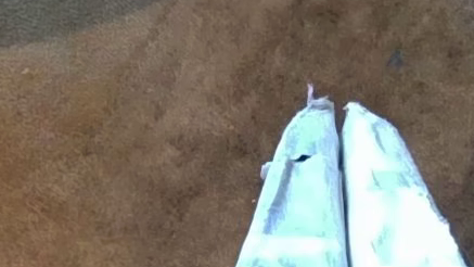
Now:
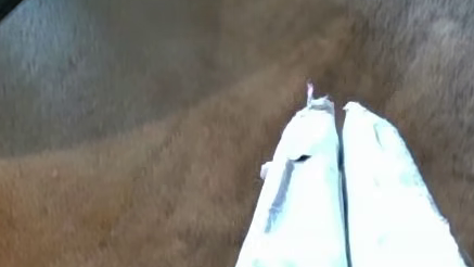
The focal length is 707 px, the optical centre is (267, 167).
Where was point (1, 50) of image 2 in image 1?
out of view
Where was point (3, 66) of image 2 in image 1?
out of view
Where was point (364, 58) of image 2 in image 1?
out of view
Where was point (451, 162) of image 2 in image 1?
out of view
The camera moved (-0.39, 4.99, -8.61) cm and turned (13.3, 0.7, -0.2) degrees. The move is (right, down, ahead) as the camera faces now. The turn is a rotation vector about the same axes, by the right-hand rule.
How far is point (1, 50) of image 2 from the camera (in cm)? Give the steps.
Same point in image 1: out of view, so can't triangulate
Estimated depth ≈ 67.7 cm
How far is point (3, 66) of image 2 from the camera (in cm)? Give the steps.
Same point in image 1: out of view, so can't triangulate
Estimated depth ≈ 67.6 cm
